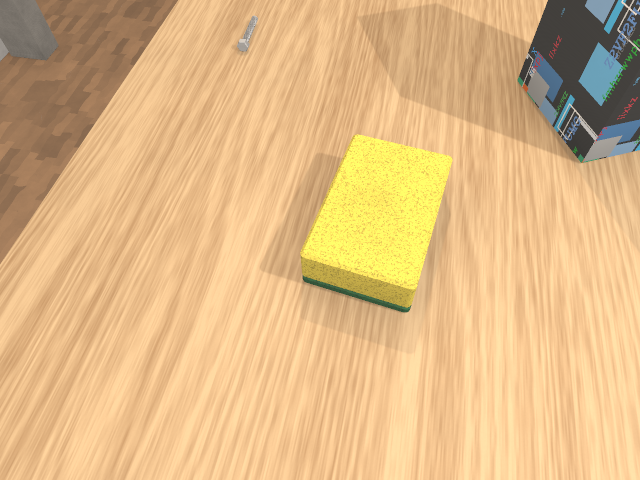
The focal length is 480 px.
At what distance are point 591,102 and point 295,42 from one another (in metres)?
0.247

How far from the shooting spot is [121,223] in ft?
1.058

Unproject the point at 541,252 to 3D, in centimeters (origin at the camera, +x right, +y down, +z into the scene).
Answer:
(13.9, 0.8, 30.4)

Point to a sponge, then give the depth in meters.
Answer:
[376,222], 0.280 meters

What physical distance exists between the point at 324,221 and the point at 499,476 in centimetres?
15.8

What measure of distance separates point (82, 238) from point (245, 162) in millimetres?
121

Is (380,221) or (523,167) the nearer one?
(380,221)

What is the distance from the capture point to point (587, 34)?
0.312 m

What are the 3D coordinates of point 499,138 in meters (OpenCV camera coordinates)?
(0.134, -0.076, 0.361)

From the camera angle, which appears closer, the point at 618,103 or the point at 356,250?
the point at 356,250

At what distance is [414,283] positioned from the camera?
0.845 feet

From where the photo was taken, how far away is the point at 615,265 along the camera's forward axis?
0.975 feet

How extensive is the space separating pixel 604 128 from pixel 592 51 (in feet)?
0.164

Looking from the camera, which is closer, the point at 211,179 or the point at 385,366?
the point at 385,366

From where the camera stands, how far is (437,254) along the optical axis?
304 mm

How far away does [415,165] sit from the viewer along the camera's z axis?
305mm

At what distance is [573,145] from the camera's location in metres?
0.348

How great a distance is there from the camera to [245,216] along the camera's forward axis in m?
0.324
